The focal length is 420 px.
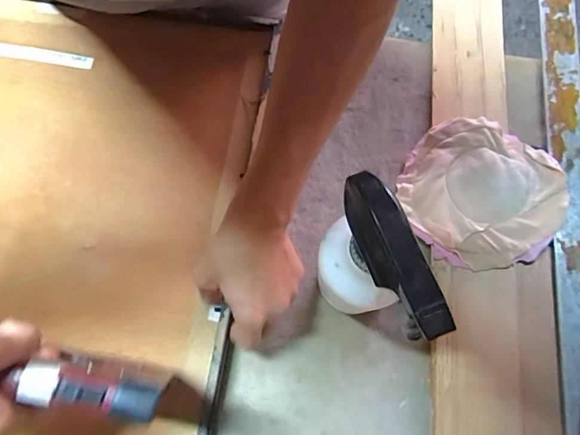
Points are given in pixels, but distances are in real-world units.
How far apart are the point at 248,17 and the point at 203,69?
0.080m

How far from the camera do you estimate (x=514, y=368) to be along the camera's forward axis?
1.234ft

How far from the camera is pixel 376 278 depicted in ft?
0.686

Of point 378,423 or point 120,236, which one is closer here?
point 378,423

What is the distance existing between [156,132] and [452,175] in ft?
1.033

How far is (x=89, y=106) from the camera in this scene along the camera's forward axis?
0.470m

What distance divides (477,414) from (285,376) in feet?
0.581

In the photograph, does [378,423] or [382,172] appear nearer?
[378,423]

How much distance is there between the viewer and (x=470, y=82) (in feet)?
1.514

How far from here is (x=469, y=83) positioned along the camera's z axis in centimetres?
46.1

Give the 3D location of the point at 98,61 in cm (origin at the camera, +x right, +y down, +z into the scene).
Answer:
(-21.2, -17.3, 48.1)

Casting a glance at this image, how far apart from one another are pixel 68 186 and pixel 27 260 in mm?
81

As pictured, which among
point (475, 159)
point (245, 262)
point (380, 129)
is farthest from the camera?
point (380, 129)

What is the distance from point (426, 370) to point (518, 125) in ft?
0.936

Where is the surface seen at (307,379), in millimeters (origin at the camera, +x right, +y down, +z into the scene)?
(17, 153, 400)

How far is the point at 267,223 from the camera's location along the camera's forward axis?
0.334 metres

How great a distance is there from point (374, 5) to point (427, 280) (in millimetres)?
185

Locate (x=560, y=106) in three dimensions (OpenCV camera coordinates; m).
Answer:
(0.281, -0.115, 0.422)

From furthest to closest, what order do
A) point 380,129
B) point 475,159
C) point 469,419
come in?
point 380,129
point 475,159
point 469,419

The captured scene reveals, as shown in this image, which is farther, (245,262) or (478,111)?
(478,111)

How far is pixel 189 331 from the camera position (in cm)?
40.2

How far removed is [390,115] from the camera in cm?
46.4

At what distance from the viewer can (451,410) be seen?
37.4 cm
